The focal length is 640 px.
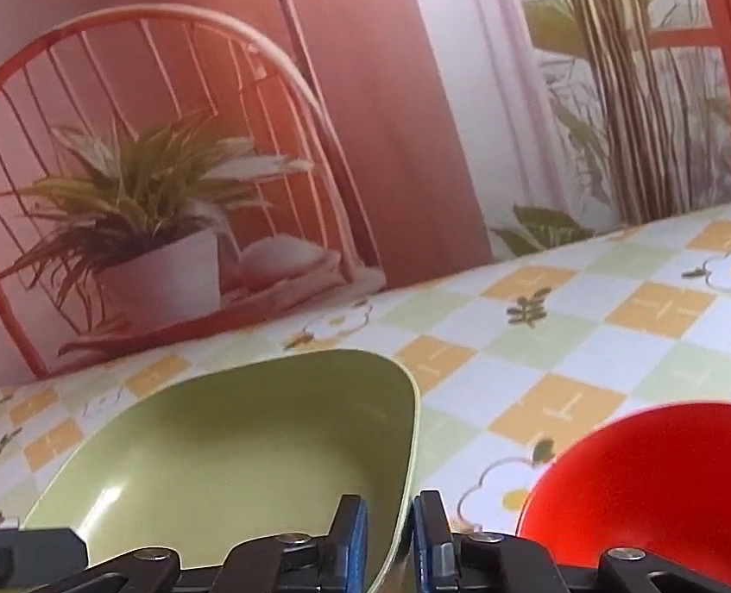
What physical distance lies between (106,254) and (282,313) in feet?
0.67

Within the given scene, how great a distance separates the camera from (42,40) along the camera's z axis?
52.6cm

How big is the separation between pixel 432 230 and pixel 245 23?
280 millimetres

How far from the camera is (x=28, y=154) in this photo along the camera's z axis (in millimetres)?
580

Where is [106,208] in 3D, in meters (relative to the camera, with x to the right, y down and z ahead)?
(-0.267, -0.095, 0.628)

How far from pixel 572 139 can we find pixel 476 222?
0.433 ft

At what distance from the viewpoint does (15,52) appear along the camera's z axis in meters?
0.53

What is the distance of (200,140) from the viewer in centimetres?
60.5

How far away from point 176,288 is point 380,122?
0.28 m

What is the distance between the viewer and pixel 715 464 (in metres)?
0.22

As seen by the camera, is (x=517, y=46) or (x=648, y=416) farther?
(x=517, y=46)

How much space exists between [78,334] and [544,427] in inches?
22.44

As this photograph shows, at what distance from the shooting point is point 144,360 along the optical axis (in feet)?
1.97

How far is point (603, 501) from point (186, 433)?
159 mm

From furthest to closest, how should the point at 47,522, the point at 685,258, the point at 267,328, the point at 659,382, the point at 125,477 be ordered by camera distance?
the point at 267,328 → the point at 685,258 → the point at 659,382 → the point at 125,477 → the point at 47,522

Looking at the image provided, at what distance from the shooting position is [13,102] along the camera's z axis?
0.55 metres

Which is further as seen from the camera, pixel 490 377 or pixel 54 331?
pixel 54 331

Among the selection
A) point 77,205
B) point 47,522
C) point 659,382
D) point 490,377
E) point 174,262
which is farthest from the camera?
point 174,262

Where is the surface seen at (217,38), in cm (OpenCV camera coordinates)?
(-13.7, -24.1, 55.4)

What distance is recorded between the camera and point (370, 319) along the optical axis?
1.685 ft

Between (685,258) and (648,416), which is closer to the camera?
(648,416)

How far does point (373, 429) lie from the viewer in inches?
7.68

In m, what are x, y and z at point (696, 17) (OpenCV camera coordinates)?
(0.327, -0.290, 0.546)
